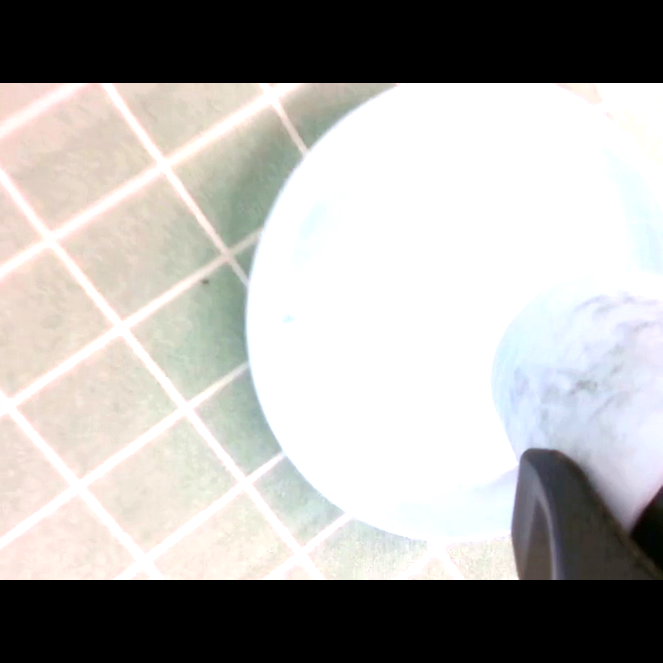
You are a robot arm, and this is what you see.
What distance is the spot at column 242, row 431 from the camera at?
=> That's 22.8 centimeters.
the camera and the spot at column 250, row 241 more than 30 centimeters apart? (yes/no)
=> no
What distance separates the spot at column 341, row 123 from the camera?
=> I'd estimate 21.6 centimeters.
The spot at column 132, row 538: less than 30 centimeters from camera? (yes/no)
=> yes
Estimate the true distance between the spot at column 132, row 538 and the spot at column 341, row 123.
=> That's roughly 16.1 centimeters.
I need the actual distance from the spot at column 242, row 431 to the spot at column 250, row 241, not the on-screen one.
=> 6.8 centimeters or so.
